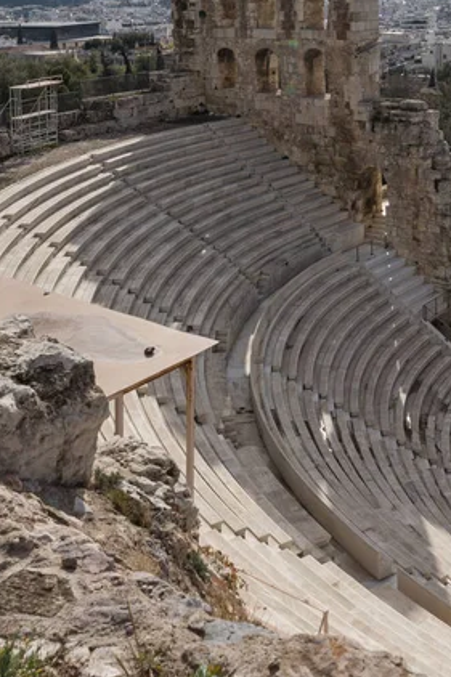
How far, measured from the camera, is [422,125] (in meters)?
21.5

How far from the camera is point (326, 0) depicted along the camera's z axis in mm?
23878

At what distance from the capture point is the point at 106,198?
18.7 meters

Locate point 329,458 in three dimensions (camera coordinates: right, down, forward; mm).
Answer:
(1528, 1750, 13530)

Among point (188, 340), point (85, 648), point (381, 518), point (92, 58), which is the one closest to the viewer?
point (85, 648)

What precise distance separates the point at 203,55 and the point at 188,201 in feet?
23.9

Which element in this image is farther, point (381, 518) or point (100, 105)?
point (100, 105)

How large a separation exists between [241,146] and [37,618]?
20.0 meters

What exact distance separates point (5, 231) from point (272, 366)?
519 centimetres

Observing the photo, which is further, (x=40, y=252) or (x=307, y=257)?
(x=307, y=257)

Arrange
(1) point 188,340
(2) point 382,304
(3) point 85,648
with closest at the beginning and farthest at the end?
(3) point 85,648, (1) point 188,340, (2) point 382,304

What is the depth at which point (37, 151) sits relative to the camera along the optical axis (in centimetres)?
2106

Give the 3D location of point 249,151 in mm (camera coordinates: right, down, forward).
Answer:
(615, -4774, 23508)

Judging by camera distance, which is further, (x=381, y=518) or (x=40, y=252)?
(x=40, y=252)

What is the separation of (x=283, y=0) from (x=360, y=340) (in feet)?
33.3

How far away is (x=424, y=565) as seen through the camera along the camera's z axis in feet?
36.9

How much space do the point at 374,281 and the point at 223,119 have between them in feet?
23.3

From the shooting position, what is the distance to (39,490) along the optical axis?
21.9 feet

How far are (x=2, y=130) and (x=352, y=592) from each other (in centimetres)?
1534

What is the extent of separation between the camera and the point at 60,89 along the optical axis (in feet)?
103

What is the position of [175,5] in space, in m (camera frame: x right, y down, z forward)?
(-1.39, -9.31, 25.71)

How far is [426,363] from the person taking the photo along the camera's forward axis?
1864cm

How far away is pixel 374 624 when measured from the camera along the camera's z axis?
8.58 meters
